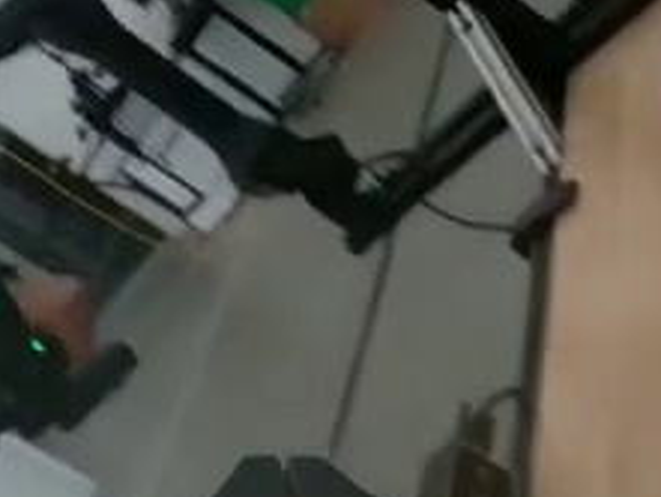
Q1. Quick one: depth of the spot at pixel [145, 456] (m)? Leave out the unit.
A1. 4.50

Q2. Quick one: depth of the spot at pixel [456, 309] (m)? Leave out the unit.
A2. 2.88

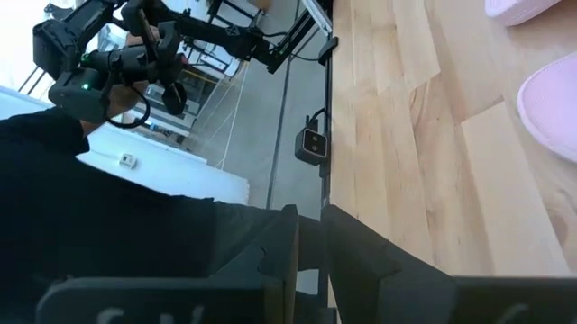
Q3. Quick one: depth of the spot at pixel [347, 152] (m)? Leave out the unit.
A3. 0.43

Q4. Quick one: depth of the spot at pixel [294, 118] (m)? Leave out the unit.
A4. 2.83

